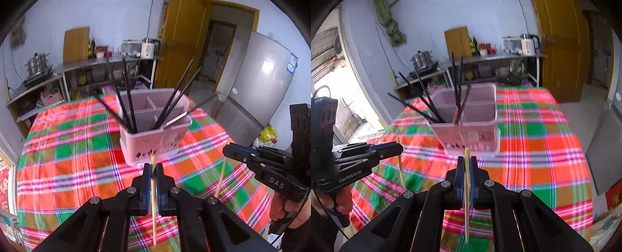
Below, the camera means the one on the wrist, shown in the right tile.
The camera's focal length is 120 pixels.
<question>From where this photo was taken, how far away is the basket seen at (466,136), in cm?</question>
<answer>24.9 centimetres from the camera.</answer>
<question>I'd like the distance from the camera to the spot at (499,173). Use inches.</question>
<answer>Its depth is about 9.6 inches.</answer>
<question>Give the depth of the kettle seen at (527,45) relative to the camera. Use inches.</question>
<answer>Approximately 34.0 inches.</answer>
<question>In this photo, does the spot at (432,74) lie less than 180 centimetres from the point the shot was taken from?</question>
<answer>Yes</answer>
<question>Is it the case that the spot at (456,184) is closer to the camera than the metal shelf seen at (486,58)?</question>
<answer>Yes</answer>
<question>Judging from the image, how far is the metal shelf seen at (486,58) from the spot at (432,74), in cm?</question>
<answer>Approximately 60.0 centimetres.</answer>
